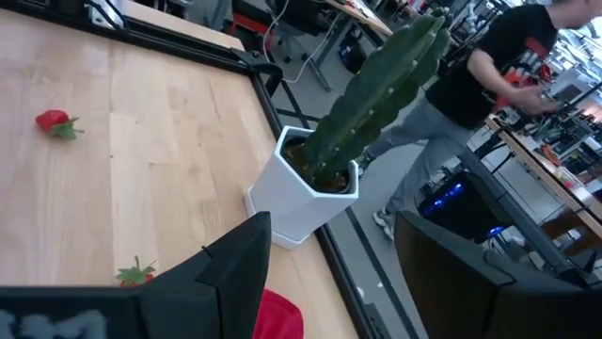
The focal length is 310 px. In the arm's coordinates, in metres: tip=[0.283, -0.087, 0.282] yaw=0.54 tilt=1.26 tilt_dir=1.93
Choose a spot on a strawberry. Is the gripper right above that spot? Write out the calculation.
Strawberry: at (55, 122)
Where the gripper would land: below the image
Offset right in the image ≈ -0.226 m
Offset up in the image ≈ 0.257 m
Image right, in the arm's axes = (cos(yaw), sin(yaw)) = (cos(0.54), sin(0.54)) = (0.858, 0.514)
Image up, in the arm's axes = (-sin(yaw), cos(yaw)) = (-0.514, 0.858)
Move = offset right · image right + offset up · image up = -0.226 · (0.858, 0.514) + 0.257 · (-0.514, 0.858) = (-0.326, 0.104) m
New position = tip + move = (0.283, -0.087) + (-0.326, 0.104) = (-0.043, 0.017) m
Distance to move = √((-0.326)² + 0.104²) = 0.342 m
Lined up (within 0.02 m)? 0.342 ≥ 0.02, so no
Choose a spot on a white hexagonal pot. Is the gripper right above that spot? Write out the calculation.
White hexagonal pot: at (302, 207)
Where the gripper would land: below the image
Offset right in the image ≈ 0.092 m
Offset up in the image ≈ 0.196 m
Image right, in the arm's axes = (cos(yaw), sin(yaw)) = (cos(0.54), sin(0.54)) = (0.858, 0.514)
Image up, in the arm's axes = (-sin(yaw), cos(yaw)) = (-0.514, 0.858)
Move = offset right · image right + offset up · image up = 0.092 · (0.858, 0.514) + 0.196 · (-0.514, 0.858) = (-0.022, 0.215) m
New position = tip + move = (0.283, -0.087) + (-0.022, 0.215) = (0.261, 0.128) m
Distance to move = √((-0.022)² + 0.215²) = 0.216 m
Lined up (within 0.02 m)? 0.216 ≥ 0.02, so no
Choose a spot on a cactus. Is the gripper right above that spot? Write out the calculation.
Cactus: at (400, 66)
Where the gripper would land: below the image
Offset right in the image ≈ 0.099 m
Offset up in the image ≈ 0.241 m
Image right, in the arm's axes = (cos(yaw), sin(yaw)) = (cos(0.54), sin(0.54)) = (0.858, 0.514)
Image up, in the arm's axes = (-sin(yaw), cos(yaw)) = (-0.514, 0.858)
Move = offset right · image right + offset up · image up = 0.099 · (0.858, 0.514) + 0.241 · (-0.514, 0.858) = (-0.039, 0.258) m
New position = tip + move = (0.283, -0.087) + (-0.039, 0.258) = (0.244, 0.171) m
Distance to move = √((-0.039)² + 0.258²) = 0.261 m
Lined up (within 0.02 m)? 0.261 ≥ 0.02, so no
